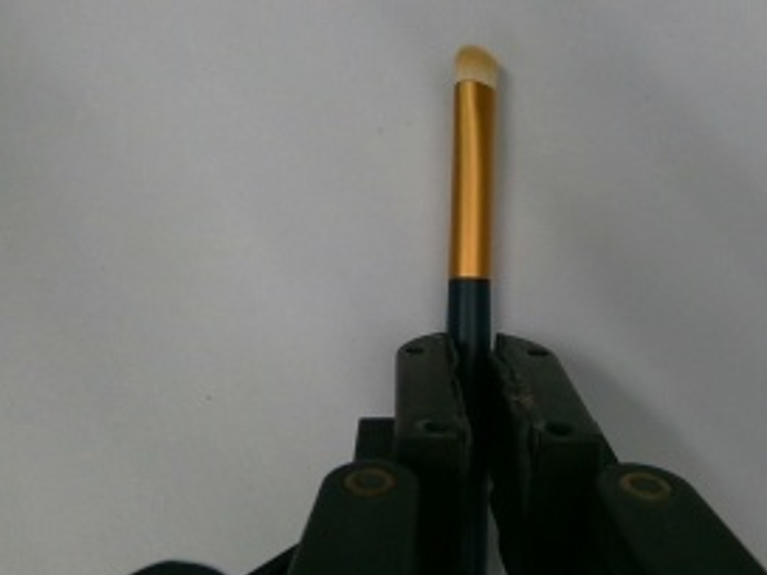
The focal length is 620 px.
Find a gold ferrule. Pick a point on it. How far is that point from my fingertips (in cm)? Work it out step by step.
Where the fingertips would meet: pixel (456, 374), depth ≈ 11.2 cm
Gold ferrule: pixel (472, 91), depth ≈ 11.0 cm
Ahead = object depth − fingertip depth = 11.0 − 11.2 = -0.2 cm
Right of the fingertips ≈ 0.3 cm
Down from the fingertips ≈ -5.1 cm
Total distance = √(ahead² + right² + down²) = √((-0.2)² + 0.3² + (-5.1)²) = 5.1 cm
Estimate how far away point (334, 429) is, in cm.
11.6
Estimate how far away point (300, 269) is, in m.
0.120
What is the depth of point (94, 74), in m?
0.127
